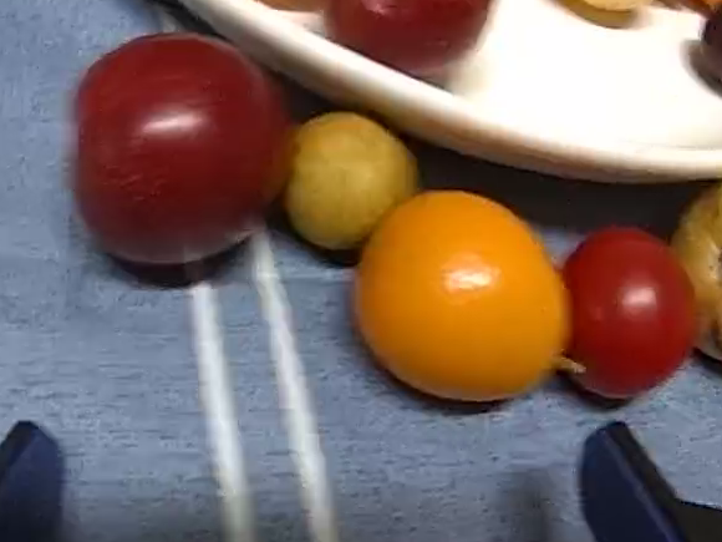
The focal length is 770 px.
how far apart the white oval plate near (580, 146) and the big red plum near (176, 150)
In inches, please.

I get 2.9 in.

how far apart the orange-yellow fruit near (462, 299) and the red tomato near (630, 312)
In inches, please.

I get 1.3 in.

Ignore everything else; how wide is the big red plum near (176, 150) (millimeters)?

36 mm

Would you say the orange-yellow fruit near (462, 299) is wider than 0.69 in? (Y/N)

Y

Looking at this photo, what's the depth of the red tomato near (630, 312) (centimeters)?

That's 12.8 cm.

